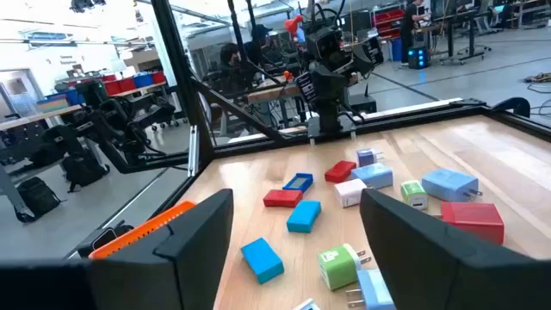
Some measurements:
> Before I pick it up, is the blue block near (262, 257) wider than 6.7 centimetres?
No.
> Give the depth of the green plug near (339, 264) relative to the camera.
It's about 11.5 inches away.
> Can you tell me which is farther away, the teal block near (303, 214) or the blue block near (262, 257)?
The more distant is the teal block.
